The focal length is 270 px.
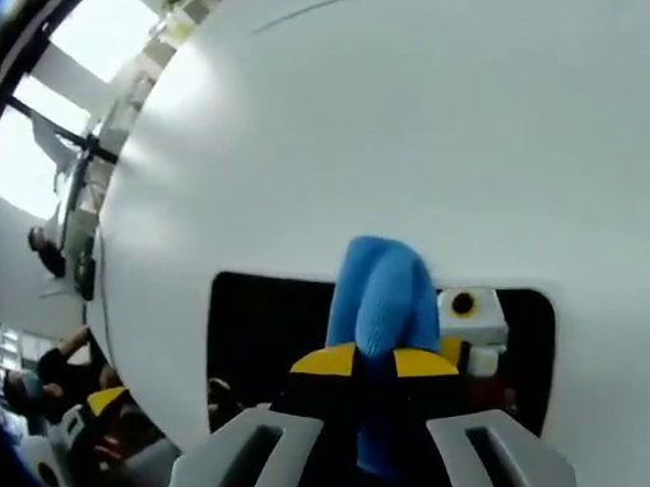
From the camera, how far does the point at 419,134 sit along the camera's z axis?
0.15 m

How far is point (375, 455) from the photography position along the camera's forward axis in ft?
0.29

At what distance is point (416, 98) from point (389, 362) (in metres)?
0.17

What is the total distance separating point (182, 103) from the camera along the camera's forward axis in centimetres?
36.2

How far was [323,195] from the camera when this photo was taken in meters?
0.18

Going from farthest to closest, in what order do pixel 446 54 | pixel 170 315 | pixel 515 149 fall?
pixel 170 315 > pixel 446 54 > pixel 515 149

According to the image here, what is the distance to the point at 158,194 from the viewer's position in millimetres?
309

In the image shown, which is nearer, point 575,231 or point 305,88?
point 575,231

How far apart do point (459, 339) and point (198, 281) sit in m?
0.21

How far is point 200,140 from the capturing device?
28.3 centimetres

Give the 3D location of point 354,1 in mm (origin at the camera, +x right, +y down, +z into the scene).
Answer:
(25, -298, 231)

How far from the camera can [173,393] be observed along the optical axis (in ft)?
0.72

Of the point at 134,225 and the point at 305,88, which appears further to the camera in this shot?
the point at 134,225

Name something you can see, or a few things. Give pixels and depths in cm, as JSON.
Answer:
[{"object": "blue cloth", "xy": [379, 297], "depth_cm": 11.3}]

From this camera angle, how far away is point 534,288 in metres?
0.10

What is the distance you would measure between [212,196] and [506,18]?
33.0 cm

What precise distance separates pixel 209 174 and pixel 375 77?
183 mm

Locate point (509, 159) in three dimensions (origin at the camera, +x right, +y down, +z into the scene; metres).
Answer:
(0.106, -0.048, 0.124)
